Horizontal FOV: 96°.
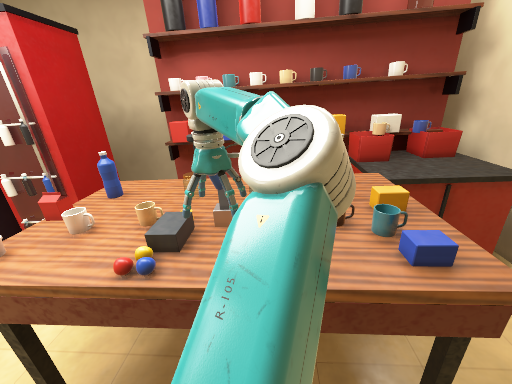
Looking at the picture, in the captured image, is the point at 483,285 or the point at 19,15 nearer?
the point at 483,285

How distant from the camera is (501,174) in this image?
1.534 metres

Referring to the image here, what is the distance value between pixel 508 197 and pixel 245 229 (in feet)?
7.411

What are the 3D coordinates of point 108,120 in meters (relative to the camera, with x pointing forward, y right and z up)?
(3.354, -2.162, 1.048)

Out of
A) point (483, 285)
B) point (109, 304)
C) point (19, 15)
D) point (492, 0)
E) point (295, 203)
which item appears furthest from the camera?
point (492, 0)

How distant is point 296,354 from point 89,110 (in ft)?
8.351

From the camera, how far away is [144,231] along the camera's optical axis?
1012 mm

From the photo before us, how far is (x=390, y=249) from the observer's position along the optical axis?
799 millimetres

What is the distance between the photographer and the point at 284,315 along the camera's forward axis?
0.432ft

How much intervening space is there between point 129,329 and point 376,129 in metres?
2.476

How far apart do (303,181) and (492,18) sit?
3.086 m

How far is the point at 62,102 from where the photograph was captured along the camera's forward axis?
5.801 ft

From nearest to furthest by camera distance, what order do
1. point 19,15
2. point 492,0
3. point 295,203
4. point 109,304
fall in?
point 295,203 < point 109,304 < point 19,15 < point 492,0

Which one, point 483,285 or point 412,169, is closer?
point 483,285

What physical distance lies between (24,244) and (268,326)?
4.283 feet

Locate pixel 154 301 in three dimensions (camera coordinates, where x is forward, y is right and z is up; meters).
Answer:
(0.721, -0.320, -0.345)

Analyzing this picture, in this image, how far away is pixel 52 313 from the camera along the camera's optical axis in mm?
779

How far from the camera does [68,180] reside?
5.981 feet

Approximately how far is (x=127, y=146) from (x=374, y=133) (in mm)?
3347

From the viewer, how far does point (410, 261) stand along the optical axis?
72.0 cm

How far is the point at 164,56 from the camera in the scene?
2.220 metres

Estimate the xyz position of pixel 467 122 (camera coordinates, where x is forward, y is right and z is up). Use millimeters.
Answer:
(2260, 2090, 687)

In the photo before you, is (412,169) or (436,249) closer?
(436,249)
